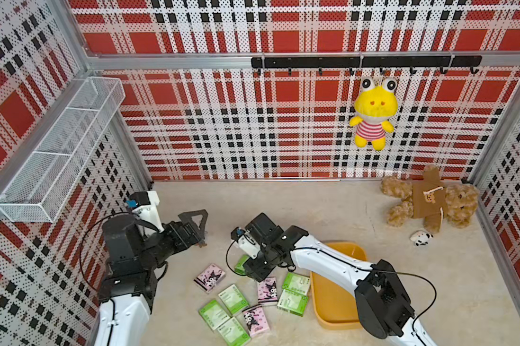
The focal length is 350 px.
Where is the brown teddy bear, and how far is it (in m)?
(428, 198), 1.087 m
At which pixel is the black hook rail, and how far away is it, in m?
(442, 62), 0.899 m
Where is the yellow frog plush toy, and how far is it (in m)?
(375, 105), 0.936 m
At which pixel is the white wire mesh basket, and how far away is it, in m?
(38, 193), 0.696 m
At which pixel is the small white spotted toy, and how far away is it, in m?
(419, 238), 1.061 m
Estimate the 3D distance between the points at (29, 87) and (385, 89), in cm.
82.8
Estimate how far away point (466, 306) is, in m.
0.94
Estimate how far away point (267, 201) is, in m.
1.20
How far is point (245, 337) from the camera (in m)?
0.86
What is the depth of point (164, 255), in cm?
68.8
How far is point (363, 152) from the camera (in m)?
1.22
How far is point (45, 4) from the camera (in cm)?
78.6
